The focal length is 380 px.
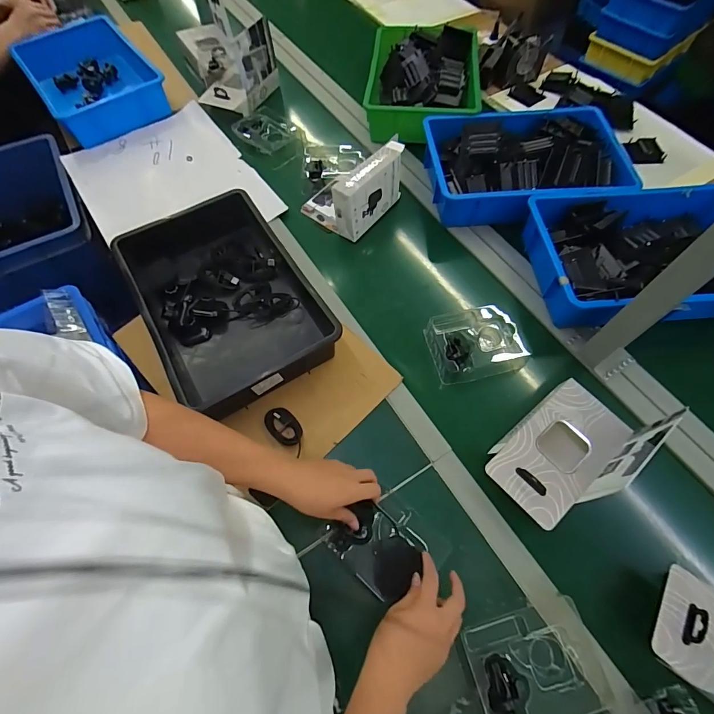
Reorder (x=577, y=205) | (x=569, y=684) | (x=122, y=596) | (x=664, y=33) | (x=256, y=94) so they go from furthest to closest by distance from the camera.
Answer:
1. (x=664, y=33)
2. (x=256, y=94)
3. (x=577, y=205)
4. (x=569, y=684)
5. (x=122, y=596)

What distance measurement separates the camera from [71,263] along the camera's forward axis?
93.7cm

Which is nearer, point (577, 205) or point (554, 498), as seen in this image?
point (554, 498)

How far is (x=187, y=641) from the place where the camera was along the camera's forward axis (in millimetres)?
185

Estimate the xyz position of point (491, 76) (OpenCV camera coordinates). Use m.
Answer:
(0.388, -0.806, 1.100)

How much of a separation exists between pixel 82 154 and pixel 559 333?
47.78 inches

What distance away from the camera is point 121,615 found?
0.172 m

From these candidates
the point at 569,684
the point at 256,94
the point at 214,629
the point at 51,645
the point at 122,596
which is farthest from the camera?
the point at 256,94

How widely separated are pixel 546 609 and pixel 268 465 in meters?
0.419

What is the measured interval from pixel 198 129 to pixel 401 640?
115.9cm

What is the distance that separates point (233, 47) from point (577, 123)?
0.850 m

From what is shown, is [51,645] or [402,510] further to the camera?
[402,510]

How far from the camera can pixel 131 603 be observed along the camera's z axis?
0.582ft

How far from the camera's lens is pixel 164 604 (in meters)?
0.186

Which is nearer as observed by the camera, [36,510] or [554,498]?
[36,510]

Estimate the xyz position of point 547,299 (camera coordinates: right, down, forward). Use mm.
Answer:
(365, -110, 732)

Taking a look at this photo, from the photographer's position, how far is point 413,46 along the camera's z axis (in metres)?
1.044

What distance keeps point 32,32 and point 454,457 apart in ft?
5.339

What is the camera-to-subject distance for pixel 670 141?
96.8cm

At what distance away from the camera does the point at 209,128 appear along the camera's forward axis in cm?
99.2

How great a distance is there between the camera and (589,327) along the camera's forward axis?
723 mm

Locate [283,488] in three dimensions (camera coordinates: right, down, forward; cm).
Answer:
(-8.8, 15.8, 46.0)

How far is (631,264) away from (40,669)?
940mm
